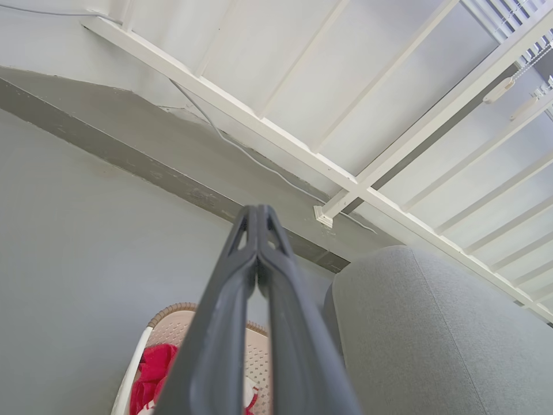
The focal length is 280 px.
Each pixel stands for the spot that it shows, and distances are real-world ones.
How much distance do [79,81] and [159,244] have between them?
49.0 centimetres

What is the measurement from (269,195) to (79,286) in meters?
0.574

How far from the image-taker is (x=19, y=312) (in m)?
0.379

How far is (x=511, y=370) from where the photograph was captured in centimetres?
48.2

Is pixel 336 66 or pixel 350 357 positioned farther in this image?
pixel 336 66

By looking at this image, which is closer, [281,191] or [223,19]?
[223,19]

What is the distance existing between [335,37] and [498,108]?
0.583 metres

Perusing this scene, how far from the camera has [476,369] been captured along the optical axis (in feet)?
1.500

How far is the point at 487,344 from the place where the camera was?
50.1 centimetres

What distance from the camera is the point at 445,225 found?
3.543 feet

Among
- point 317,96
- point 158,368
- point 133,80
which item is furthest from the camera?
point 317,96

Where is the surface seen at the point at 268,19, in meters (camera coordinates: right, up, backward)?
(-0.024, 0.554, -0.806)

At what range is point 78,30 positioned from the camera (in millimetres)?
575

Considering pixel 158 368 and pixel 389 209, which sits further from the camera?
pixel 389 209

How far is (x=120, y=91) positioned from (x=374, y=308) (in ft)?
2.824

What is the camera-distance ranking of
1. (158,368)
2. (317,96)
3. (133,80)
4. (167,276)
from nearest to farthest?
(158,368) < (167,276) < (133,80) < (317,96)

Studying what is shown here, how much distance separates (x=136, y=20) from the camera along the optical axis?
614 mm

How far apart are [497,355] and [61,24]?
1.059m

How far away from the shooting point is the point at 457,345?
19.05 inches

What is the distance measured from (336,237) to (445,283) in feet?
1.399

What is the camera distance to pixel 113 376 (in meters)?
0.412

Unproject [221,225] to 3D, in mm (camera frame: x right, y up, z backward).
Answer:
(-155, -51, -780)

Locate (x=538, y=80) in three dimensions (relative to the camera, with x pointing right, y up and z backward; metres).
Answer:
(0.782, 0.378, -0.870)
